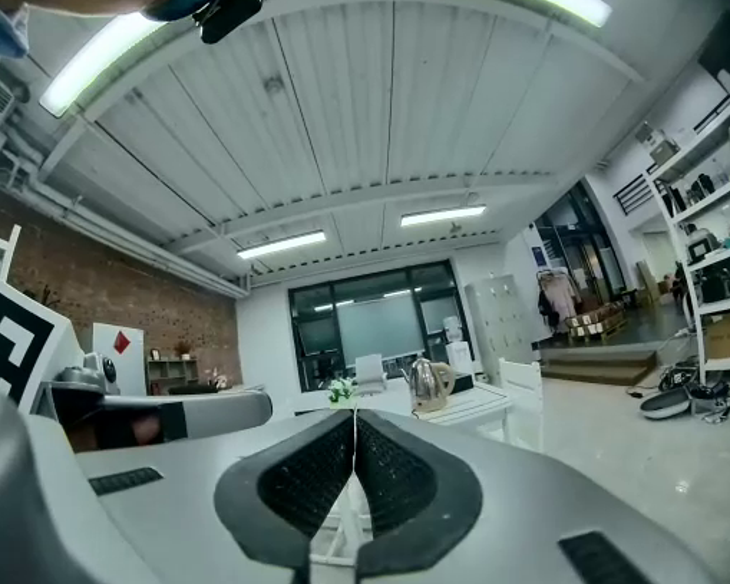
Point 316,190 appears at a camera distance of 2.4 m.
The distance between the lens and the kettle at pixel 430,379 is 0.8 m.
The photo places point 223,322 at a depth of 3.6 m.
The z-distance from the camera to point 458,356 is 3.4 m.
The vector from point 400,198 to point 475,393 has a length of 2.2 m.
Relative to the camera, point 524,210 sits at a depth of 3.4 m.
